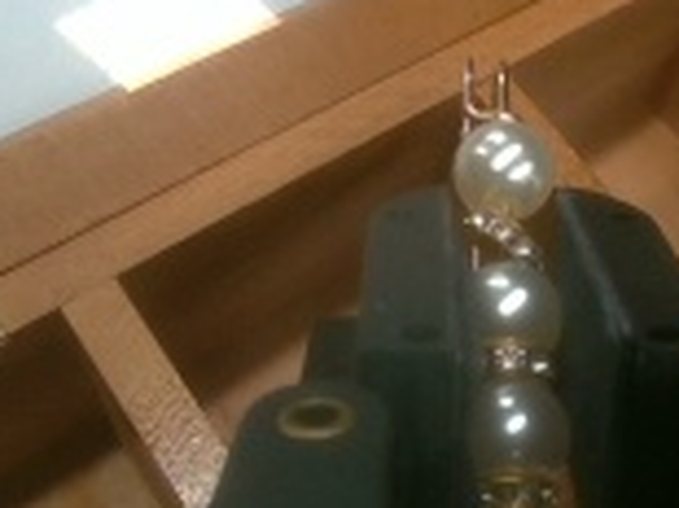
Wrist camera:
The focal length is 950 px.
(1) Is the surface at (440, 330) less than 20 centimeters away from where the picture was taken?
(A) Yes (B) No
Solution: A
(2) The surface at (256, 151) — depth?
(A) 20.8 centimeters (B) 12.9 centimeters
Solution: B
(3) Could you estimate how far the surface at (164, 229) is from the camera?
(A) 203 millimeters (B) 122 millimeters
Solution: B
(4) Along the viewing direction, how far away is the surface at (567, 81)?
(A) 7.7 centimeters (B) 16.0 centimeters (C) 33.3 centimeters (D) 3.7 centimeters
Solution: B
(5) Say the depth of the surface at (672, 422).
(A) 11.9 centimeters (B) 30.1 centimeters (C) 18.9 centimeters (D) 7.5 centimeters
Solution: D
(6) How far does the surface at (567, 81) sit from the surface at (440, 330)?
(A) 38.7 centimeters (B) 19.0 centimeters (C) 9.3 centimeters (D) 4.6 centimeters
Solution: C
